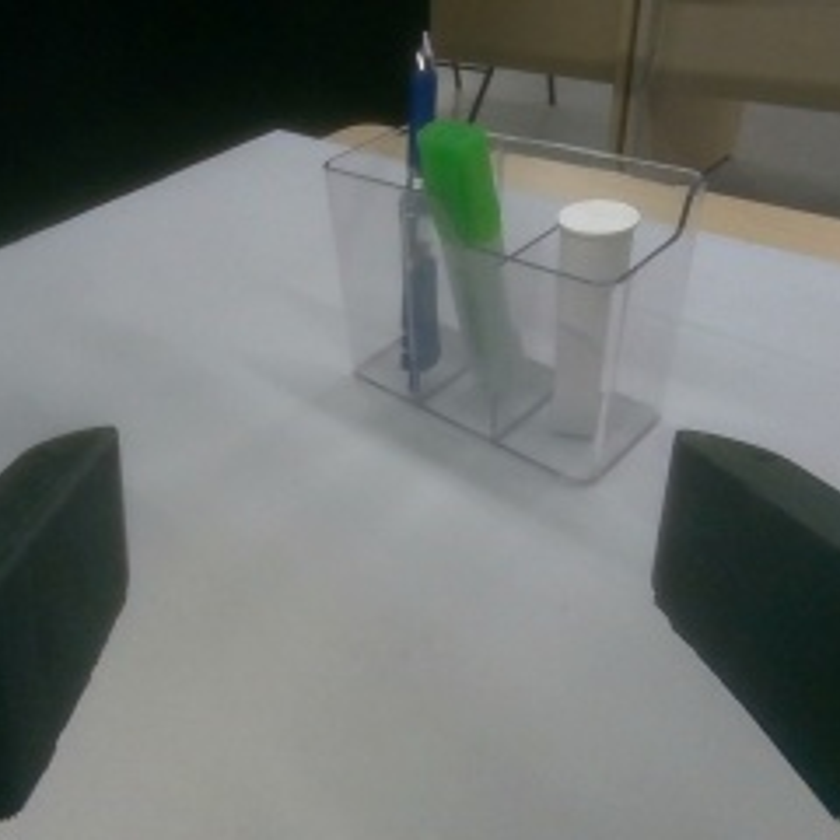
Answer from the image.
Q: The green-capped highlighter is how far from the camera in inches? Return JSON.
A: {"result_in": 9.9}
